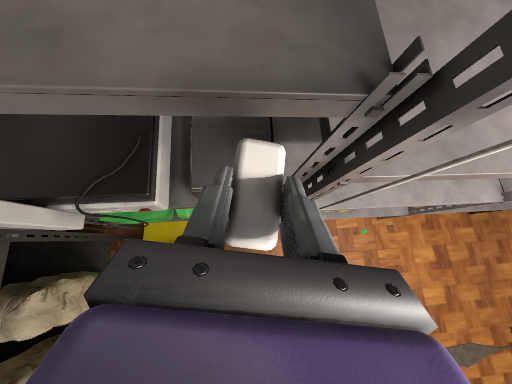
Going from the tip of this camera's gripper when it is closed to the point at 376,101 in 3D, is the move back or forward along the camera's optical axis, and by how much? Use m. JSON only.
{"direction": "forward", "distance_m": 0.022}

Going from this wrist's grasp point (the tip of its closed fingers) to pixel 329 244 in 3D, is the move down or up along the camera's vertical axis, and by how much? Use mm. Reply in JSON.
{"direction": "down", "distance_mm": 27}

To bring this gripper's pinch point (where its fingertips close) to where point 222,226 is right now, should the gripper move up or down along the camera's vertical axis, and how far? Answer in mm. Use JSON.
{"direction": "down", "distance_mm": 19}

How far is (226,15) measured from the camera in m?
0.174

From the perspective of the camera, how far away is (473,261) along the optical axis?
1542mm

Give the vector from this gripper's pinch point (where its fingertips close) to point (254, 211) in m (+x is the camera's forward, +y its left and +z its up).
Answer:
(-0.012, 0.002, -0.017)

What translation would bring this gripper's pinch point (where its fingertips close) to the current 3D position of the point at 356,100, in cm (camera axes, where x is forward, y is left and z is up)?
(2.5, -8.9, 7.8)

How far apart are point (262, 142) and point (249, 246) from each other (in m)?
0.079

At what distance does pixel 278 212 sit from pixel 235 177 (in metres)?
0.041

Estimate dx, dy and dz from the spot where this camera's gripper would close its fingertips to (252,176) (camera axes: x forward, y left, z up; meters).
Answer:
(-0.006, 0.003, 0.008)

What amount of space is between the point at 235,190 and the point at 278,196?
3.2cm

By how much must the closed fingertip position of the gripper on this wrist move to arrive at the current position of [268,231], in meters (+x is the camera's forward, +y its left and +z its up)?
(-0.014, -0.008, -0.031)

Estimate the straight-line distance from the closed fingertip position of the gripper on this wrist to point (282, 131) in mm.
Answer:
674

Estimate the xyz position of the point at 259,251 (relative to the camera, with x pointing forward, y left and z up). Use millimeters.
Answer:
(1383, -24, -412)

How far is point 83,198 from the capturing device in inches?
19.52

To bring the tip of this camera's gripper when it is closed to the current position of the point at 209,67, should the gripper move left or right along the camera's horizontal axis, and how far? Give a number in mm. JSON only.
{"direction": "left", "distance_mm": 38}

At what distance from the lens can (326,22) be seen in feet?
0.607

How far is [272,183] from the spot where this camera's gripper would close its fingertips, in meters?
0.013

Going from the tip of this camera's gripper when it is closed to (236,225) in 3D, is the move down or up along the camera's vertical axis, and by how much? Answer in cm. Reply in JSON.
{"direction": "down", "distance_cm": 2.7}

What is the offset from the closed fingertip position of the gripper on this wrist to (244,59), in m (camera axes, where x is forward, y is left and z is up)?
(0.012, 0.010, 0.106)
